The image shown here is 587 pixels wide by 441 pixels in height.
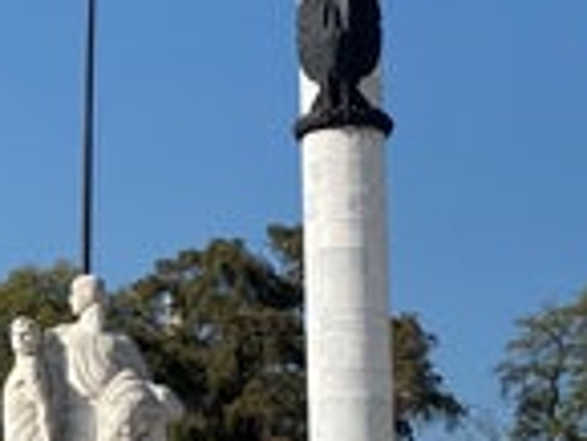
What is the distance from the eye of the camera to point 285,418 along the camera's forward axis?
133 ft

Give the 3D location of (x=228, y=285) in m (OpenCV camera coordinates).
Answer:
(-1.26, 1.25, 41.96)

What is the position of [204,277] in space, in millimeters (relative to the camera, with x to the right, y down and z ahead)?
(-1723, 1089, 41910)

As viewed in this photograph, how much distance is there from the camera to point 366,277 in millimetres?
28933

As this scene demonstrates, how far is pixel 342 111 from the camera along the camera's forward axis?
29417mm

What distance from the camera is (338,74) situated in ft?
97.0

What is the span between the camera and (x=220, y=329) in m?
41.3

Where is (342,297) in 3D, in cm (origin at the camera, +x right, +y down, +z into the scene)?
(62, 101, 2877)

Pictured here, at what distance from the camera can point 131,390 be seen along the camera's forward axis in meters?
23.5

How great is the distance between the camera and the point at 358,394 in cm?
2831

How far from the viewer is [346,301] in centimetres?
2874

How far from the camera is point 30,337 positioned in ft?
76.9

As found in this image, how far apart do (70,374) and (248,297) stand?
18.1m
